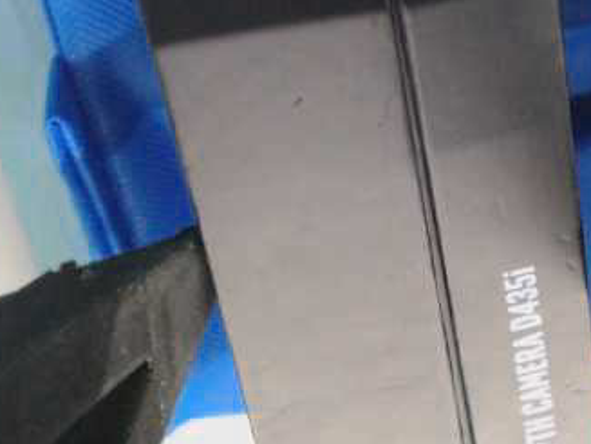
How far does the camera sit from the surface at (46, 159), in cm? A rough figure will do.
Its depth is about 20 cm.

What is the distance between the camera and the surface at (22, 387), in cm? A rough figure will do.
That's 11 cm.

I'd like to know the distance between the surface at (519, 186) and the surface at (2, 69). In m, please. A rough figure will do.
About 0.09 m.

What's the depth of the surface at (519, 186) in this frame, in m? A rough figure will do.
The camera is 0.15 m from the surface at (519, 186).

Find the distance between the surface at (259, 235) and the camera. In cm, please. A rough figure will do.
About 15 cm.

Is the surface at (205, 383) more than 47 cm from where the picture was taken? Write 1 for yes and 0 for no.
0

